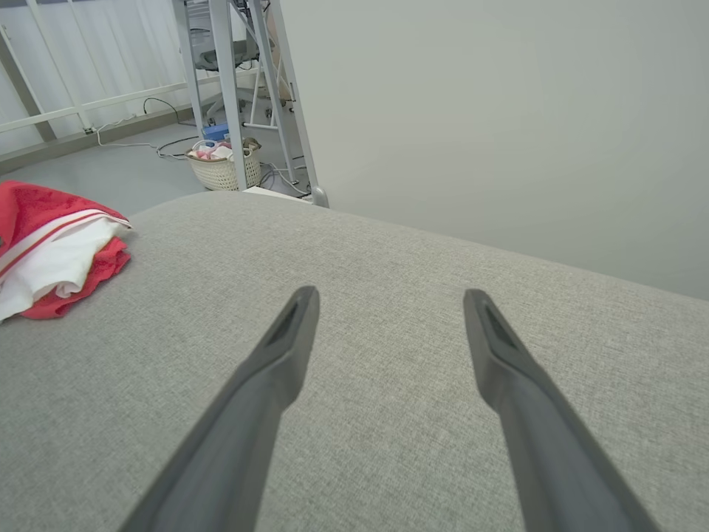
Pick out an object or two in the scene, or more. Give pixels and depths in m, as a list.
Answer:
- garment (32, 251): 0.351 m
- plain wall (572, 147): 0.415 m
- laundry basket (220, 165): 1.416 m

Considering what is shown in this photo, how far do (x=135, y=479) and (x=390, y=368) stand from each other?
145 millimetres

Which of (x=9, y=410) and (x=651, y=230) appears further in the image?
(x=651, y=230)

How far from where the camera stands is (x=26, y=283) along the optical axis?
0.324m

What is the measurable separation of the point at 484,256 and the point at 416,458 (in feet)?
0.656

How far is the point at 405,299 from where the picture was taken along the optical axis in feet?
0.896

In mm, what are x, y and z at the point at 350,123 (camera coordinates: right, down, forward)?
(-6, -256, 649)

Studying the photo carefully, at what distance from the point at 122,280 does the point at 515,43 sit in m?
0.488

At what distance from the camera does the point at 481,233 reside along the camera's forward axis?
0.569 metres

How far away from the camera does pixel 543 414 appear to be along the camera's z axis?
0.216 feet

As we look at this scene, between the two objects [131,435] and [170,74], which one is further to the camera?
[170,74]

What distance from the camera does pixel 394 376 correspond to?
8.44 inches

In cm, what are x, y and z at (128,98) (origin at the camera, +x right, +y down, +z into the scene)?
(-158.2, -117.3, 259.2)

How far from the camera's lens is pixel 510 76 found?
42.3 cm

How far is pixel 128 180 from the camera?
179.3cm

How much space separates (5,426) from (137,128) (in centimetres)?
291.5

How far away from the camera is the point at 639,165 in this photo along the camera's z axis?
1.233 ft

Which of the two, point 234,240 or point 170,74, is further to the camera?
point 170,74
